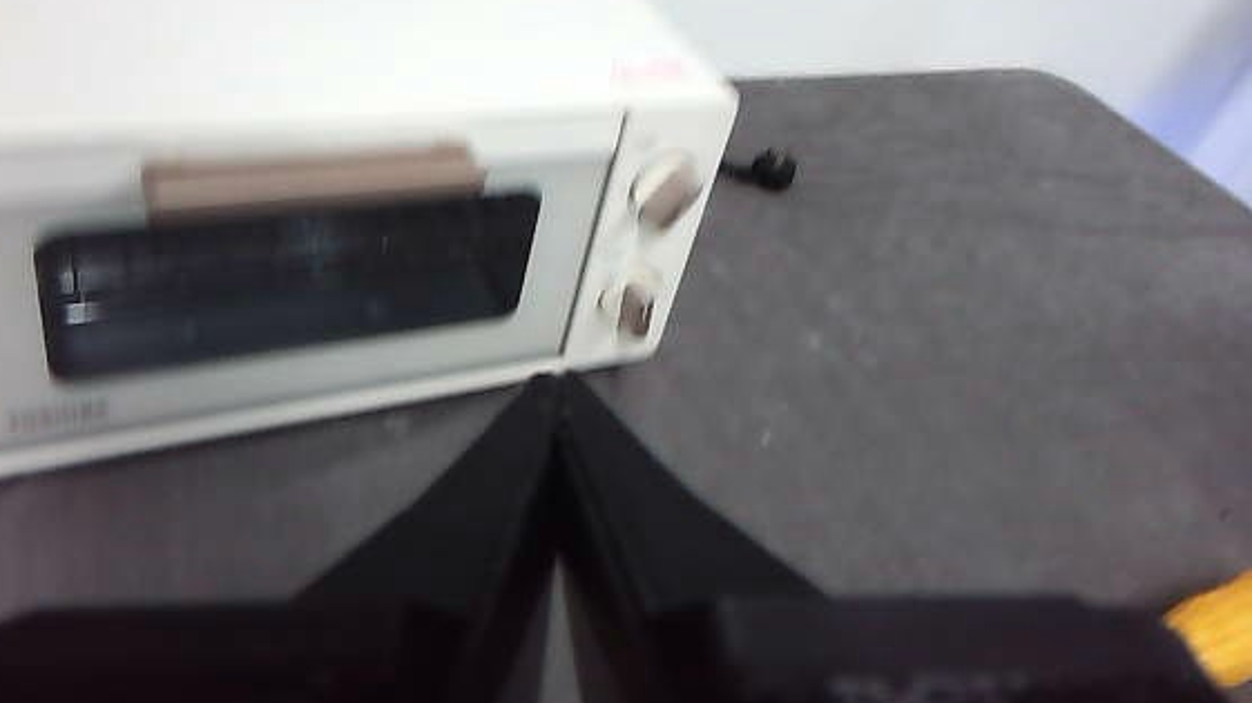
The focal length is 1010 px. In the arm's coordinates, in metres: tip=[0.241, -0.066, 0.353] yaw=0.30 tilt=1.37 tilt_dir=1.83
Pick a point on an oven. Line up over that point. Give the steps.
Oven: at (295, 190)
Going straight down, the gripper lands: below the image
Gap right in the image ~ -0.081 m
Gap up in the image ~ 0.253 m
Image right, in the arm's axes = (cos(yaw), sin(yaw)) = (cos(0.30), sin(0.30)) = (0.955, 0.296)
Image up, in the arm's axes = (-sin(yaw), cos(yaw)) = (-0.296, 0.955)
Move = gap right * image right + gap up * image up = -0.081 * (0.955, 0.296) + 0.253 * (-0.296, 0.955) = (-0.152, 0.218) m
New position = tip + move = (0.241, -0.066) + (-0.152, 0.218) = (0.089, 0.152) m
Distance to move = sqrt((-0.152)**2 + 0.218**2) = 0.266 m
Lined up to begin with (within 0.02 m)? 0.266 >= 0.02, so no
